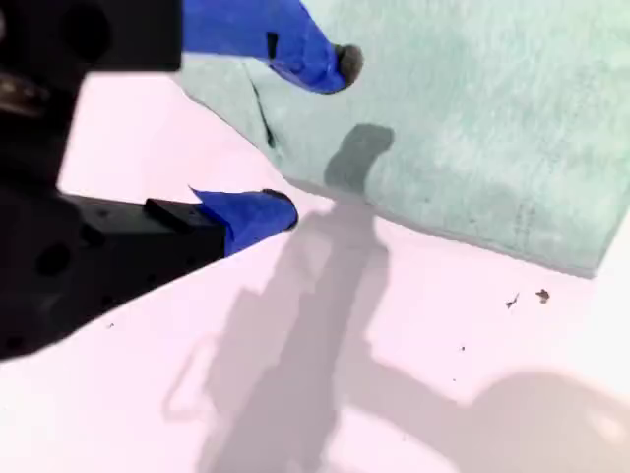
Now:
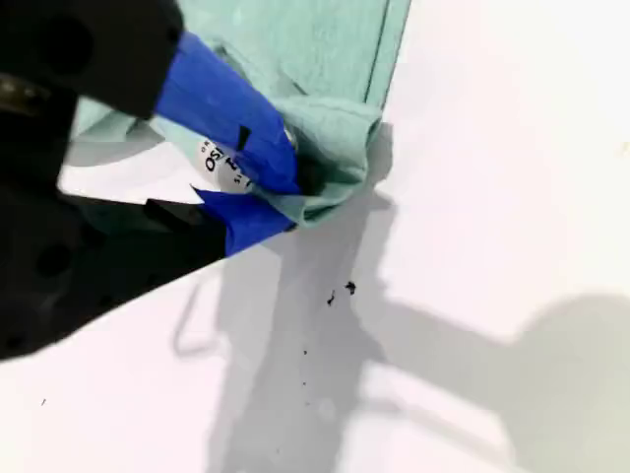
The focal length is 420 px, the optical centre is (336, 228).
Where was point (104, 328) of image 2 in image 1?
[208, 271]
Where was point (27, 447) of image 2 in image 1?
[77, 371]
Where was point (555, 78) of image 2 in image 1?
out of view
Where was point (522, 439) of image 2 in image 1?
out of view
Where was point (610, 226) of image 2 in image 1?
out of view
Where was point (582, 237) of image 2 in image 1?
out of view
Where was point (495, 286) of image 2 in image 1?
out of view
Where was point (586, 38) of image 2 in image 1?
out of view
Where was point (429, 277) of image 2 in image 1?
out of view
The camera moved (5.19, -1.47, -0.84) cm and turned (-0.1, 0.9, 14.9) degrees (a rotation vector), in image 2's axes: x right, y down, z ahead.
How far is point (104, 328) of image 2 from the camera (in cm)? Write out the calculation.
Same point in image 1: (208, 271)
Lens distortion: too large to triangulate
Depth by eye ≈ 19.4 cm
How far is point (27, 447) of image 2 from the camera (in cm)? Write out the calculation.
Same point in image 1: (77, 371)
Lens distortion: too large to triangulate
Depth by eye ≈ 22.9 cm
